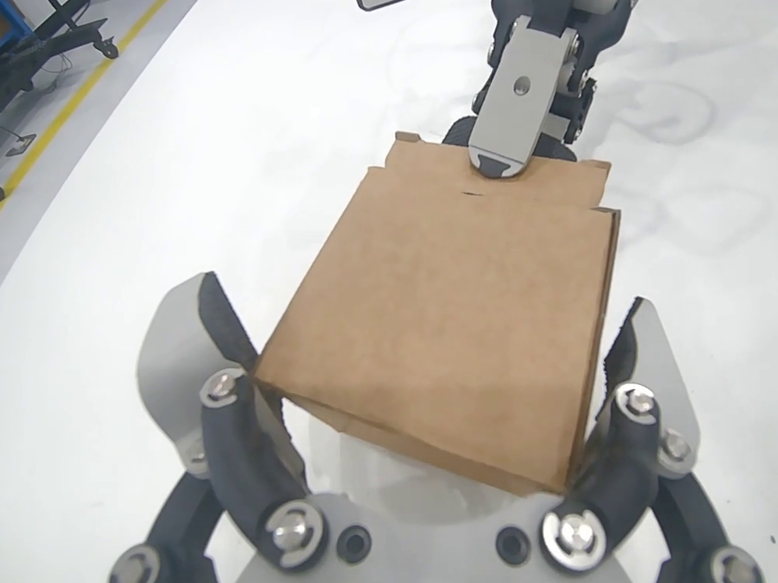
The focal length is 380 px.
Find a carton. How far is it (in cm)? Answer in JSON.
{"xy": [445, 316], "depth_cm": 10.1}
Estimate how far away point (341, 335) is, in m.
0.100
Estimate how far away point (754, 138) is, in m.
0.233
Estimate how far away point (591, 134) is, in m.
0.246
